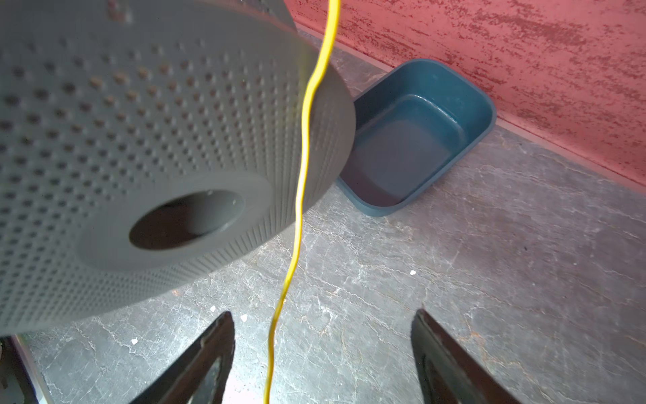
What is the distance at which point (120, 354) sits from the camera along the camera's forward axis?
1.035ft

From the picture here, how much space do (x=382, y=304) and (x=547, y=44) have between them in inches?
15.10

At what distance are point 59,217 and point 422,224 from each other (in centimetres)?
35.6

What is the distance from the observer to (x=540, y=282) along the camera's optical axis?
0.29 meters

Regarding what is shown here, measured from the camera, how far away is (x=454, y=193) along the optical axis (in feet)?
1.15

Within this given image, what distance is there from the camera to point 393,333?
0.957 feet

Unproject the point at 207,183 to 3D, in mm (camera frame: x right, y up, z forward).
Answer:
(-42, 4, 86)

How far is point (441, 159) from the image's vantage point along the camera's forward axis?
36.6 cm

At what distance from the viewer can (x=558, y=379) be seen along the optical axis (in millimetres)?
259

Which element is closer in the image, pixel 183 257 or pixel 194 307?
pixel 183 257

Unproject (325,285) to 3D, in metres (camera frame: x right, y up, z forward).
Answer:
(0.008, -0.118, 0.320)

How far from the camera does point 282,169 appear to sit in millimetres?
99

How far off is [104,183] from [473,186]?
0.41 metres

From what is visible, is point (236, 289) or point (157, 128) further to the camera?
point (236, 289)

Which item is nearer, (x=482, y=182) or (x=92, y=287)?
(x=92, y=287)

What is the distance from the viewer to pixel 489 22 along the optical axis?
317mm

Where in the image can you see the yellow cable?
(303, 150)

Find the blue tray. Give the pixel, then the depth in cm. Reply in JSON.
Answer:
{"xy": [430, 140], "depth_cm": 38.0}

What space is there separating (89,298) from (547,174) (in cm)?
52.1
